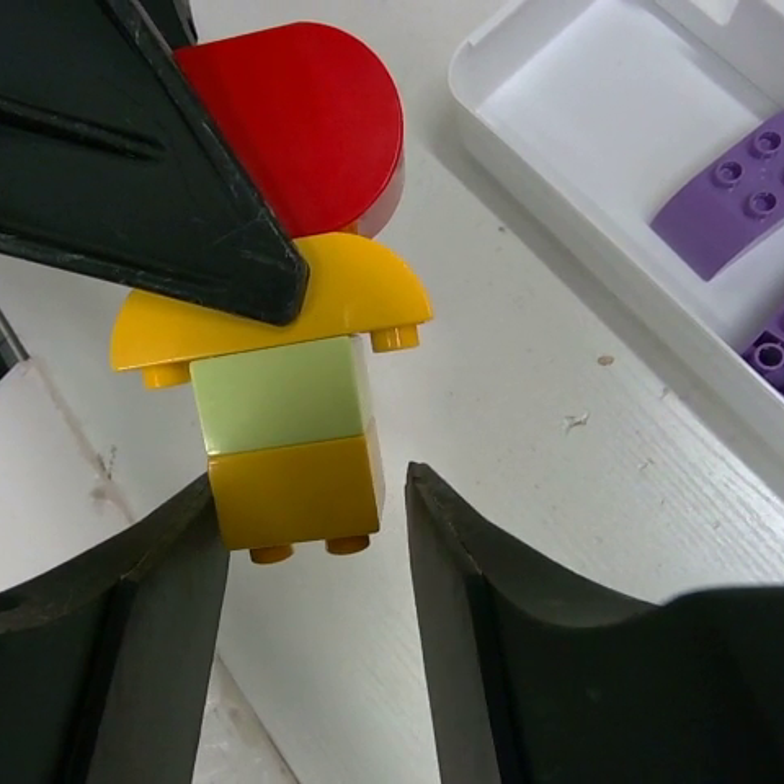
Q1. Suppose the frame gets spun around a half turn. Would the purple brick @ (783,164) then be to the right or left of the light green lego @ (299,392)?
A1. left

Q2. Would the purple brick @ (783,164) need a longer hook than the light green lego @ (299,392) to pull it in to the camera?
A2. yes

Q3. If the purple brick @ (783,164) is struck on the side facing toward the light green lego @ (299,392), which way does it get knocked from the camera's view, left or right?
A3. right

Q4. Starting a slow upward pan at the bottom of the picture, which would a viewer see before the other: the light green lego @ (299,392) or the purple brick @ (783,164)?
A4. the light green lego

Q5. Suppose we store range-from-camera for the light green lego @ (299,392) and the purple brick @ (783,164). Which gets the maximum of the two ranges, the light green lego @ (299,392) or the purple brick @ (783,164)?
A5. the purple brick

